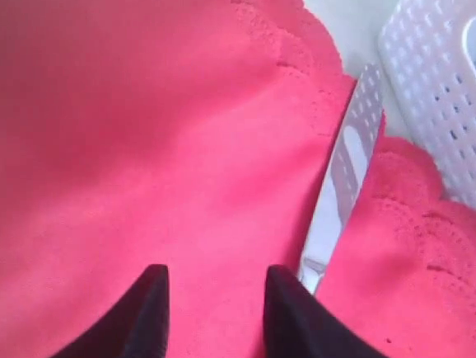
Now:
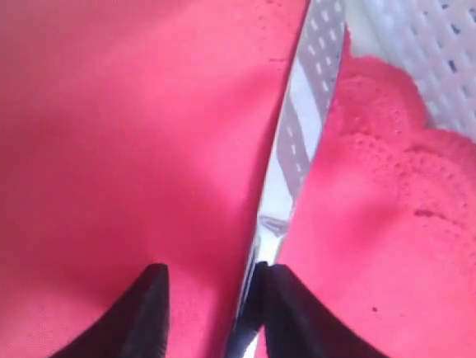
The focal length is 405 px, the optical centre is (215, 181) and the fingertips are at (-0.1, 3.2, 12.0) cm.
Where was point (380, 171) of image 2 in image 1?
[401, 230]
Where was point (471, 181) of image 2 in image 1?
[475, 247]
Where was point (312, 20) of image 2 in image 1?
[360, 104]
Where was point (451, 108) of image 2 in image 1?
[461, 185]
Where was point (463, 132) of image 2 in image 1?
[470, 205]
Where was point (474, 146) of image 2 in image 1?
out of view
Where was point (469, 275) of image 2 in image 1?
[468, 322]
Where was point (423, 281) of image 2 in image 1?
[430, 323]
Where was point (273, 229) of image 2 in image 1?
[316, 269]
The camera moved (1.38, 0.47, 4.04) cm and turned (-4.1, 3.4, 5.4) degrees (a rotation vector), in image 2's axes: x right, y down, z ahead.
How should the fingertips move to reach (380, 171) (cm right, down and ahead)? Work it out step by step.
Same point in image 1: (401, 230)
Lens distortion: small
With the camera's turn undone = (401, 230) rotated by (4.1, -3.4, -5.4) degrees = (374, 184)
Parallax in y = 184 − 171 = 13 px
Pixels from centre = 184 − 181 = 3 px
Depth = (focal length × move down − pixels from centre × move ahead) ÷ parallax = (405 × 0.47 − 3 × 4.04) ÷ 13 = (190.35 − 12.12) ÷ 13 = 178.23 ÷ 13 = 13.7 cm
Right of the camera = (x − centre x) × depth ÷ focal length = (380 − 215) × 13.7 ÷ 405 = 5.6 cm
Down from the camera = (y − centre y) × depth ÷ focal length = (171 − 181) × 13.7 ÷ 405 = -0.3 cm
Offset = (right, down, depth) − fingertips = (5.6, -0.3, 13.7) − (-0.1, 3.2, 12.0) = (5.7, -3.5, 1.7) cm
Is that point where the fingertips would close? no
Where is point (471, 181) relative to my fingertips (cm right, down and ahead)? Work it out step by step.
Same point in image 1: (475, 247)
Lens distortion: small
With the camera's turn undone = (475, 247) rotated by (4.1, -3.4, -5.4) degrees = (444, 193)
Parallax in x = 444 − 471 = -27 px
Pixels from centre = 444 − 215 = 229 px
Depth = (focal length × move right − pixels from centre × move ahead) ÷ parallax = (405 × 1.38 − 229 × 4.04) ÷ (-27) = (558.9 − 925.16) ÷ (-27) = -366.26 ÷ (-27) = 13.6 cm
Right of the camera = (x − centre x) × depth ÷ focal length = (471 − 215) × 13.6 ÷ 405 = 8.6 cm
Down from the camera = (y − centre y) × depth ÷ focal length = (181 − 181) × 13.6 ÷ 405 = 0.0 cm
Offset = (right, down, depth) − fingertips = (8.6, 0.0, 13.6) − (-0.1, 3.2, 12.0) = (8.7, -3.2, 1.6) cm
Is that point where the fingertips would close? no
